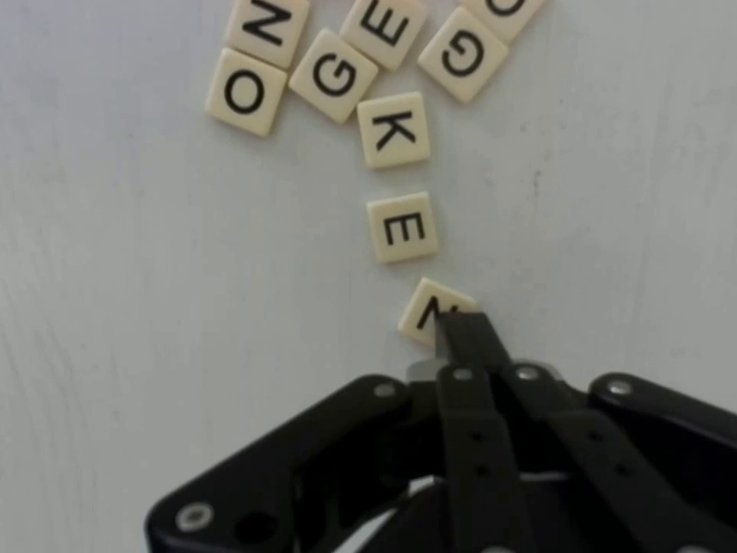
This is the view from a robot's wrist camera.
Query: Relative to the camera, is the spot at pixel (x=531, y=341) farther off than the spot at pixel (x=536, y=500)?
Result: Yes.
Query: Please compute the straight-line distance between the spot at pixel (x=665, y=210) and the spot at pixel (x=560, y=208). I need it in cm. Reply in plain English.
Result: Straight-line distance, the spot at pixel (x=665, y=210) to the spot at pixel (x=560, y=208): 3.2cm.
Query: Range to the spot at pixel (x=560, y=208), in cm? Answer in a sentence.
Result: The spot at pixel (x=560, y=208) appears at a camera distance of 17.2cm.
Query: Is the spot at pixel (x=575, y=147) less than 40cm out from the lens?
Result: Yes.
